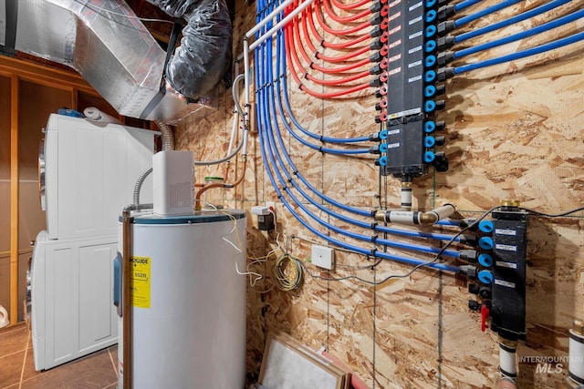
The length of the yellow warning label on water heater @ (140,281) is about 8.0 inches.
The range from the camera to the yellow warning label on water heater @ (140,281) is 45.0 inches.
